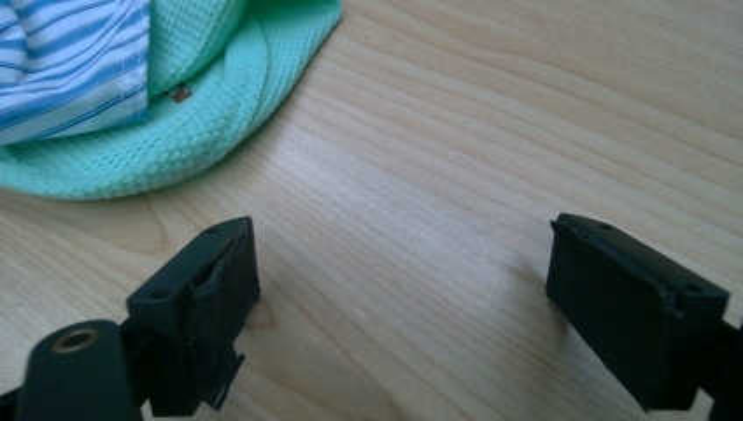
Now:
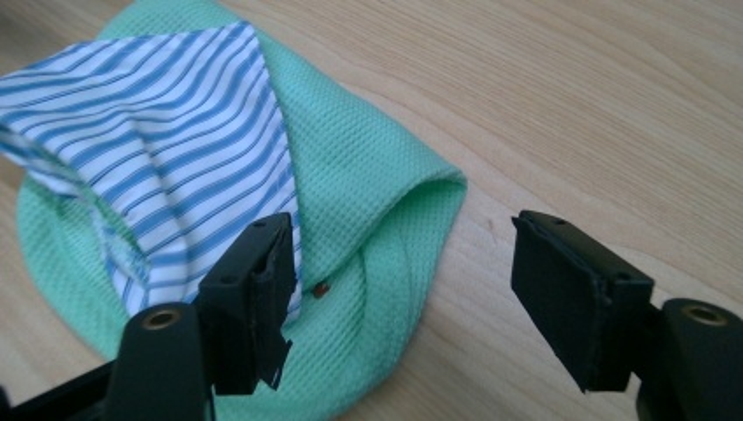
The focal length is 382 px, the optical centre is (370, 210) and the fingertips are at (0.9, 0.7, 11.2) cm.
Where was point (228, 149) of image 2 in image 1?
out of view
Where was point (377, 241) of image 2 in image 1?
[239, 41]
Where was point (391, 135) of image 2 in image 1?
out of view
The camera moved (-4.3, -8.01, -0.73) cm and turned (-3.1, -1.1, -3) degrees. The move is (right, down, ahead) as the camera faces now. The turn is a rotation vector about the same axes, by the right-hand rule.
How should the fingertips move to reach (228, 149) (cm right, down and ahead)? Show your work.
Match in image 1: out of view, so can't triangulate
Depth by eye ~ 14.6 cm
Right of the camera = (x - centre x) * depth / focal length = (228 - 370) * 14.6 / 382 = -5.4 cm
Down from the camera = (y - centre y) * depth / focal length = (149 - 210) * 14.6 / 382 = -2.3 cm
From the fingertips = (right, down, depth) - fingertips = (-5.4, -2.3, 14.6) - (0.9, 0.7, 11.2) = (-6.3, -3.0, 3.4) cm
Would the fingertips close on that exact spot? no
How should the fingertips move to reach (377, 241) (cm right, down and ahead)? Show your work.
Match in image 1: (239, 41)
Lens distortion: small
Corrected for the turn = (239, 41) rotated by (3.1, 1.1, 3) degrees = (254, 10)
Parallax in y = 10 - 241 = -231 px
Pixels from centre = 10 - 210 = -200 px
Depth = (focal length * move down - pixels from centre * move ahead) / parallax = (382 * (-8.01) - (-200) * (-0.73)) / (-231) = (-3059.82 - 146) / (-231) = -3205.82 / (-231) = 13.9 cm
Right of the camera = (x - centre x) * depth / focal length = (377 - 370) * 13.9 / 382 = 0.3 cm
Down from the camera = (y - centre y) * depth / focal length = (241 - 210) * 13.9 / 382 = 1.1 cm
From the fingertips = (right, down, depth) - fingertips = (0.3, 1.1, 13.9) - (0.9, 0.7, 11.2) = (-0.6, 0.4, 2.7) cm
Would the fingertips close on that exact spot? no
